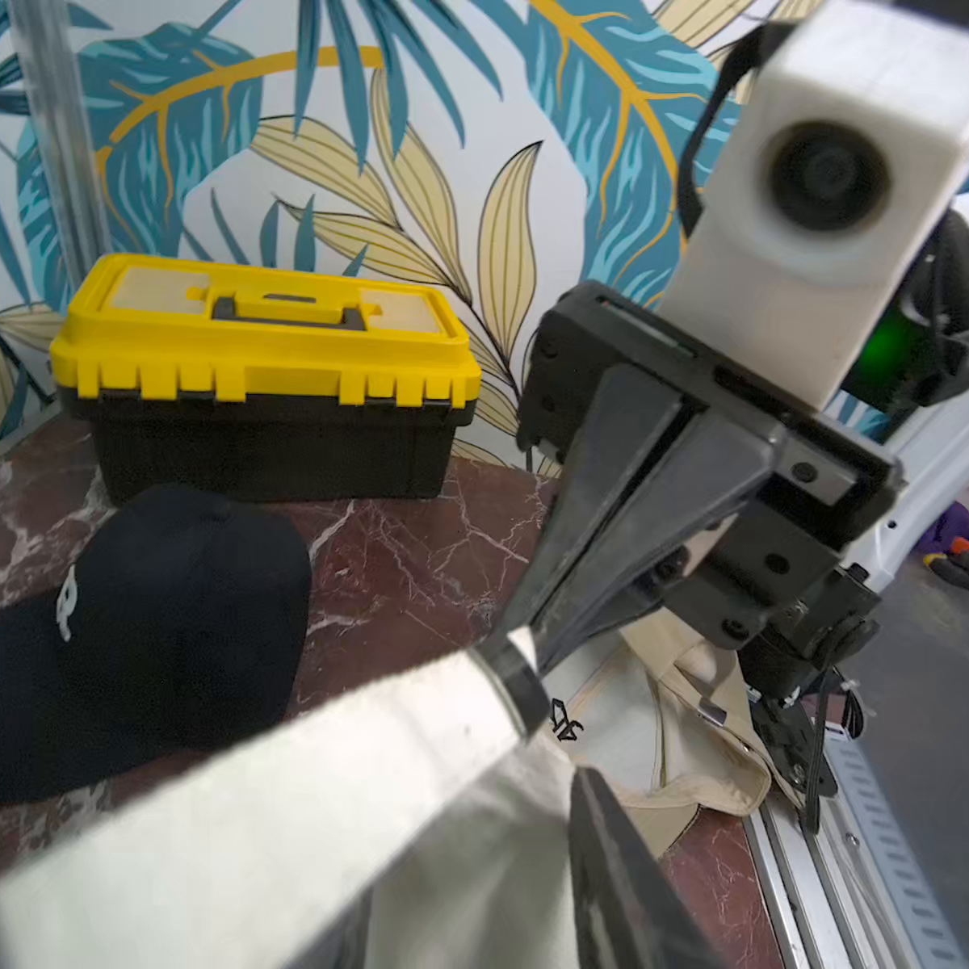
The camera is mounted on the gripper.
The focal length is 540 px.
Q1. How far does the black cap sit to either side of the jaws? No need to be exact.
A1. Left 20 centimeters

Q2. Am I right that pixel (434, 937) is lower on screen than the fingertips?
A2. Yes

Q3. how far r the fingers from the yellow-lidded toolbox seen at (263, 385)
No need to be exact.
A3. About 43 centimeters

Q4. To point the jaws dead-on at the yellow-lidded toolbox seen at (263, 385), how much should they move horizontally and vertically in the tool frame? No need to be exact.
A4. Left 18 centimeters and down 5 centimeters

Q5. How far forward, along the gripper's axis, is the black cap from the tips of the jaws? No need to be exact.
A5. About 19 centimeters

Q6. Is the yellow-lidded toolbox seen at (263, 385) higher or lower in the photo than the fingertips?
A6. Higher

